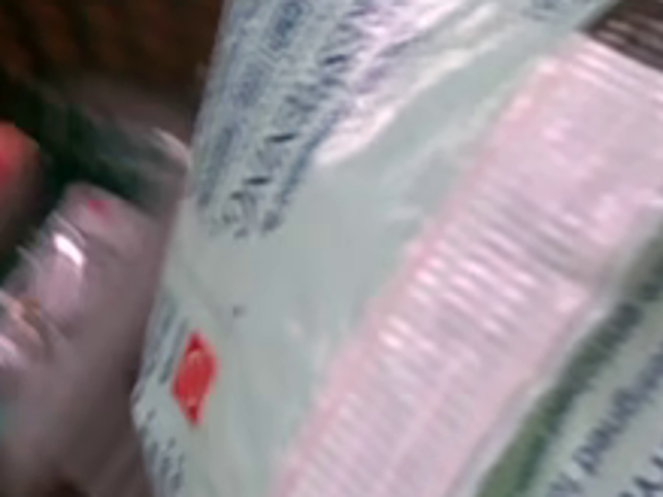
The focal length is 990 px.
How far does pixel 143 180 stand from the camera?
51.9cm

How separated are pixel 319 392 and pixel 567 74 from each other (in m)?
0.03

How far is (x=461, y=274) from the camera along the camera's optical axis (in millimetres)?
70

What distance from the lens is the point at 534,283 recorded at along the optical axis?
66 millimetres

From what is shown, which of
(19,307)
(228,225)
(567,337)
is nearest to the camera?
(567,337)

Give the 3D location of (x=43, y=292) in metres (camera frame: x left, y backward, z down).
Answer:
(0.130, -0.477, 0.022)

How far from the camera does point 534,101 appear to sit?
72 millimetres

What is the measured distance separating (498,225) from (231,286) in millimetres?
29

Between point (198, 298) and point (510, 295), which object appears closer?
point (510, 295)

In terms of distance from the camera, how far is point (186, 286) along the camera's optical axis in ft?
0.32

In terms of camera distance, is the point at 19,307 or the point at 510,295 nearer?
the point at 510,295

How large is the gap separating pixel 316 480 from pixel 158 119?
1.481ft

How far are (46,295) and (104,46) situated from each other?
12.4 centimetres

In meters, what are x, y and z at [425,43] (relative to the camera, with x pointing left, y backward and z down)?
(-0.008, -0.081, -0.016)

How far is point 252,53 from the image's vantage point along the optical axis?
0.09m

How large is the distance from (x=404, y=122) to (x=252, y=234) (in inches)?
0.70

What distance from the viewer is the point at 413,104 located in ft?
0.26

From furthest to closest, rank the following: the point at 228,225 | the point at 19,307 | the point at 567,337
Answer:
the point at 19,307 > the point at 228,225 > the point at 567,337

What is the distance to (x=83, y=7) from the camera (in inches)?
19.34

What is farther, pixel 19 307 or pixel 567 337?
pixel 19 307

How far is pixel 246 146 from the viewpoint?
9.1 centimetres

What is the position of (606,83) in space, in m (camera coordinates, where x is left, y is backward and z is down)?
(-0.020, -0.069, -0.012)
